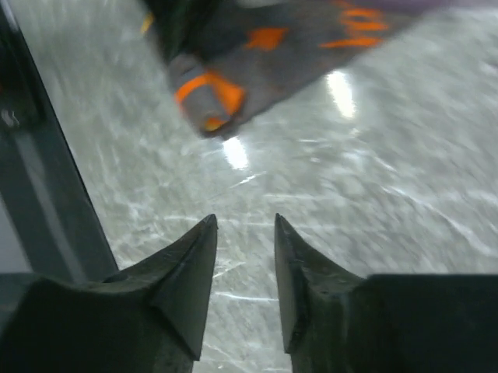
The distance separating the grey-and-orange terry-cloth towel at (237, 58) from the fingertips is 20.8cm.
